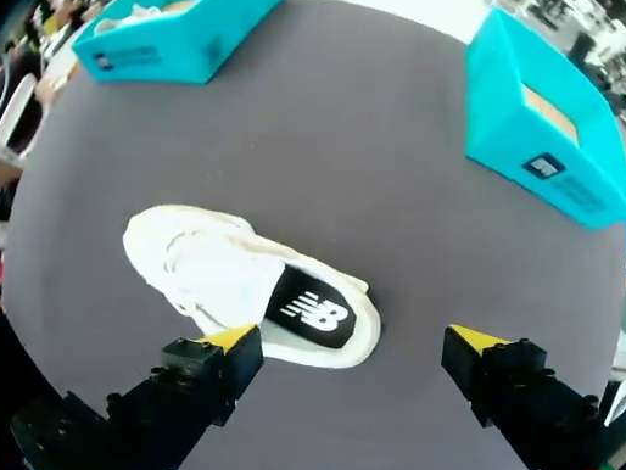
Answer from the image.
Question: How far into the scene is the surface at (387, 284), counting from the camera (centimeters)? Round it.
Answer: The surface at (387, 284) sits about 28 centimeters away.

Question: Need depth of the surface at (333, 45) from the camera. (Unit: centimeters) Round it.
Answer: It's about 35 centimeters away.

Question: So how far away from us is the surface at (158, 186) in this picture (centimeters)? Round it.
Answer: Maybe 30 centimeters.

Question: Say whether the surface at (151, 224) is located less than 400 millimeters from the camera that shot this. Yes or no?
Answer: Yes.

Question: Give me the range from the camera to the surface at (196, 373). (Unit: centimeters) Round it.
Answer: Looks like 7 centimeters.

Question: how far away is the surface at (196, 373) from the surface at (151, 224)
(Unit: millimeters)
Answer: 208 millimeters

